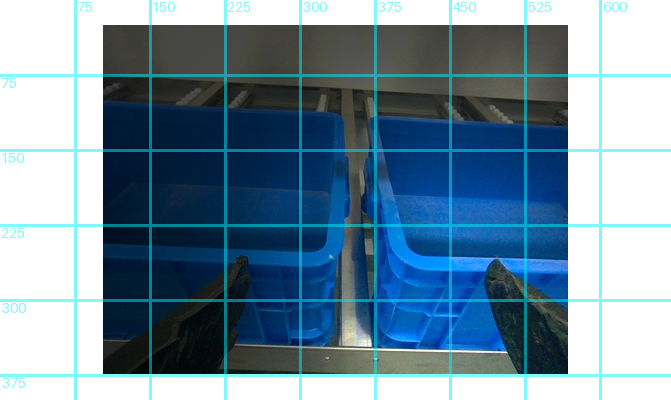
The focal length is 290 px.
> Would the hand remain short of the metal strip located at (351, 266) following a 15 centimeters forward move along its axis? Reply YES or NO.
YES.
